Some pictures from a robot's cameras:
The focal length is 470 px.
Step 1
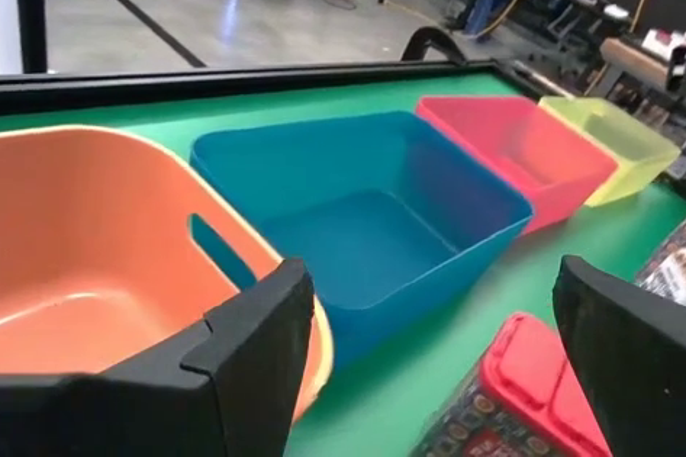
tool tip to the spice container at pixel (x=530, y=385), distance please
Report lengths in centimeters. ~8.9 centimetres
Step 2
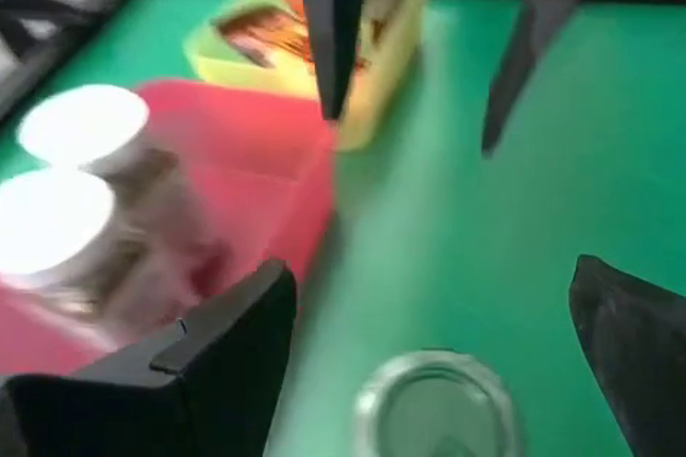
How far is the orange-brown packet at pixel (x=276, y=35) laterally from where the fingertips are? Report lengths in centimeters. 9.8 centimetres left
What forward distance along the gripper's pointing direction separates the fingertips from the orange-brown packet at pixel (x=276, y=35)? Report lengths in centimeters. ~28.6 centimetres
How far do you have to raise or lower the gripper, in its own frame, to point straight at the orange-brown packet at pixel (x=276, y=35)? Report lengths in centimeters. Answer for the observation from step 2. 5.2 centimetres up
